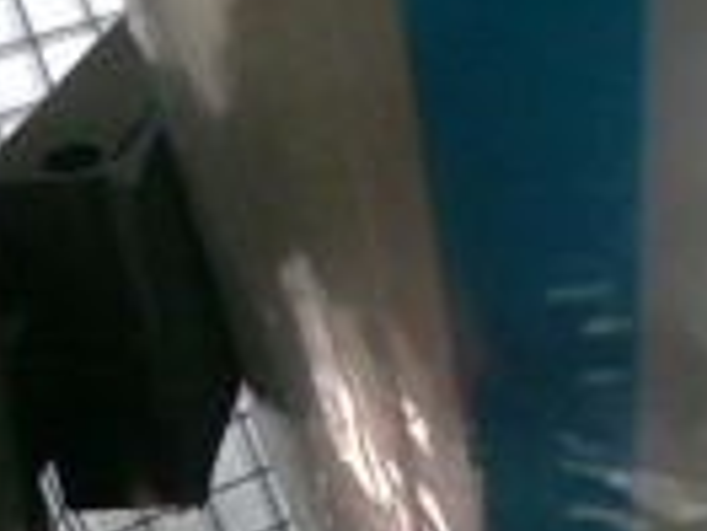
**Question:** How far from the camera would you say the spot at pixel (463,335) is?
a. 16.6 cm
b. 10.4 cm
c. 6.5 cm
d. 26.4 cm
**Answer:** c.

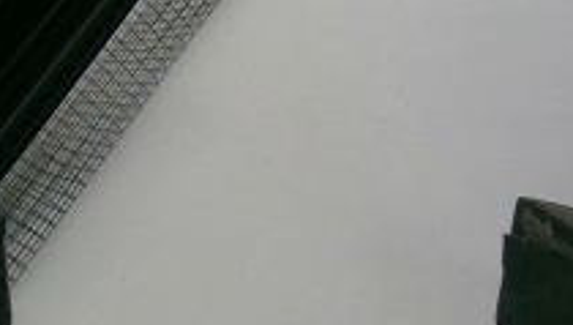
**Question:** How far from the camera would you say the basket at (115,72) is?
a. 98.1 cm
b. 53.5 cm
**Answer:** b.

